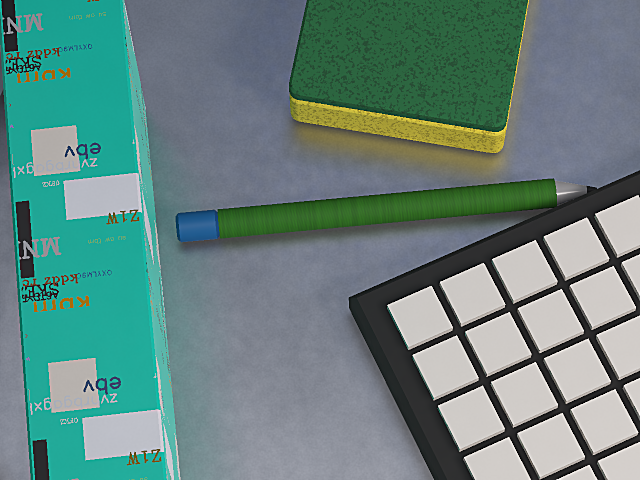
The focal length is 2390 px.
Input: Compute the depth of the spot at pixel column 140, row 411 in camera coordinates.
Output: The camera is 690 millimeters from the spot at pixel column 140, row 411.
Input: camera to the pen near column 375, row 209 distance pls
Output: Maybe 800 millimeters.
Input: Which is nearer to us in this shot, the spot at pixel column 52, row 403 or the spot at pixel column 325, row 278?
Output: The spot at pixel column 52, row 403.
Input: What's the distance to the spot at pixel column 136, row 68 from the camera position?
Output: Its depth is about 788 millimeters.
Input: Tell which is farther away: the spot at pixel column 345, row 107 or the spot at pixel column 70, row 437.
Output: It would be the spot at pixel column 345, row 107.
